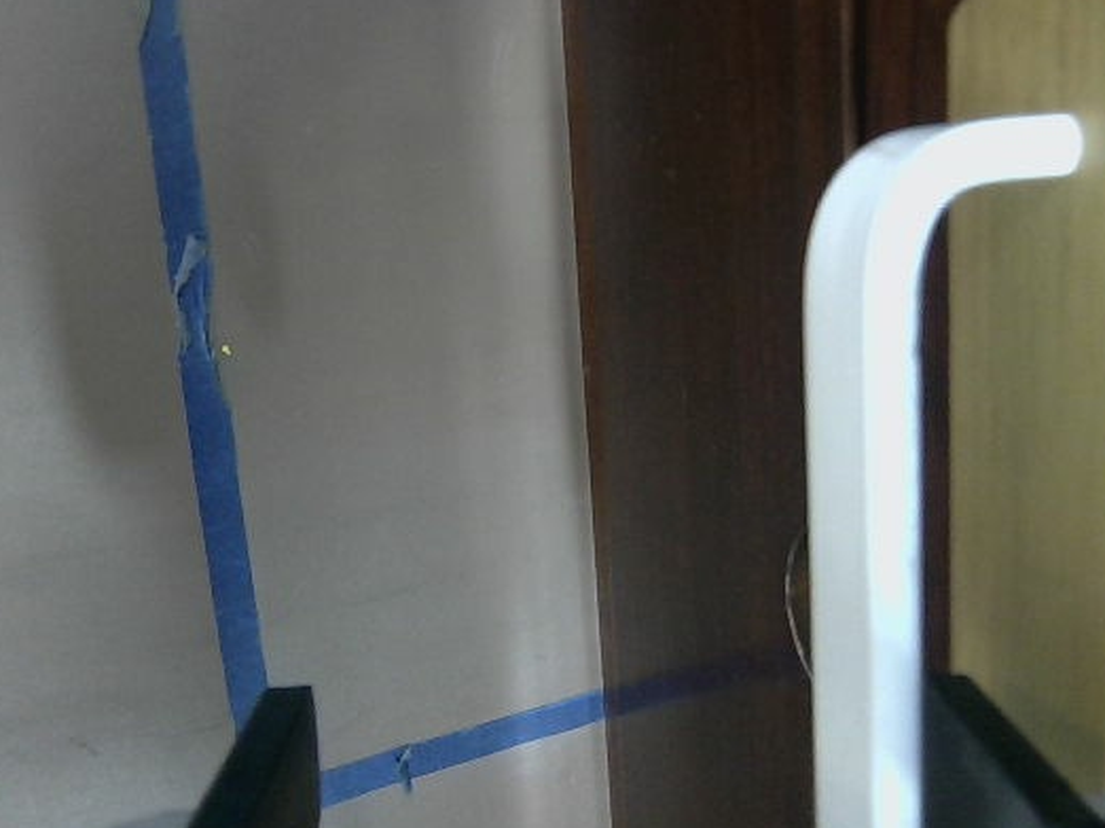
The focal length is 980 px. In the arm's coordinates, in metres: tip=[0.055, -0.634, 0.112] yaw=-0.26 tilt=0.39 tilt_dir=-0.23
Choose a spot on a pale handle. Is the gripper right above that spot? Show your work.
Pale handle: at (864, 477)
Where the gripper would land: (422, 528)
Error right in the picture ~ 0.014 m
Error up in the picture ~ 0.045 m
Picture right, in the arm's axes = (cos(yaw), sin(yaw)) = (cos(-0.26), sin(-0.26)) = (0.966, -0.257)
Picture up, in the arm's axes = (-sin(yaw), cos(yaw)) = (0.257, 0.966)
Move = error right * picture right + error up * picture up = 0.014 * (0.966, -0.257) + 0.045 * (0.257, 0.966) = (0.025, 0.040) m
Target = tip + move = (0.055, -0.634) + (0.025, 0.040) = (0.080, -0.594) m
Length of the move = sqrt(0.025**2 + 0.040**2) = 0.047 m
Lined up (within 0.02 m)? 0.047 >= 0.02, so no
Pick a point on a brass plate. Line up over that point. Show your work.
Brass plate: at (1057, 371)
Where the gripper would land: (422, 528)
Error right in the picture ~ 0.044 m
Error up in the picture ~ 0.056 m
Picture right, in the arm's axes = (cos(yaw), sin(yaw)) = (cos(-0.26), sin(-0.26)) = (0.966, -0.257)
Picture up, in the arm's axes = (-sin(yaw), cos(yaw)) = (0.257, 0.966)
Move = error right * picture right + error up * picture up = 0.044 * (0.966, -0.257) + 0.056 * (0.257, 0.966) = (0.057, 0.043) m
Target = tip + move = (0.055, -0.634) + (0.057, 0.043) = (0.112, -0.591) m
Length of the move = sqrt(0.057**2 + 0.043**2) = 0.071 m
Lined up to begin with (within 0.02 m)? 0.071 >= 0.02, so no
